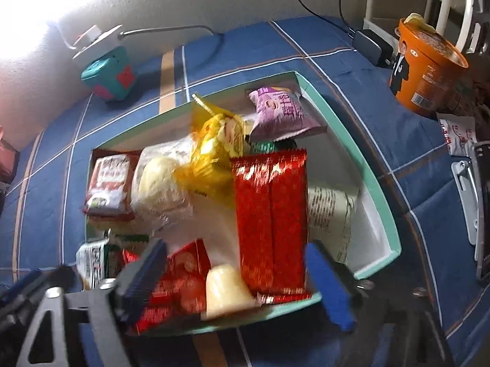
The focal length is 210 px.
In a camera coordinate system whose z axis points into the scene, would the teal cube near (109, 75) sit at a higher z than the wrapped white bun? yes
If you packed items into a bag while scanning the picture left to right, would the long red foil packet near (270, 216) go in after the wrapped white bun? yes
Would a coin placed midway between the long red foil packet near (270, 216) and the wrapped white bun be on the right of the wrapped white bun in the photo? yes
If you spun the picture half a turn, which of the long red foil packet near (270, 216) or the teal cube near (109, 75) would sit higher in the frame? the long red foil packet
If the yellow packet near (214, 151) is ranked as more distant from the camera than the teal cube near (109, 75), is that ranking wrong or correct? wrong
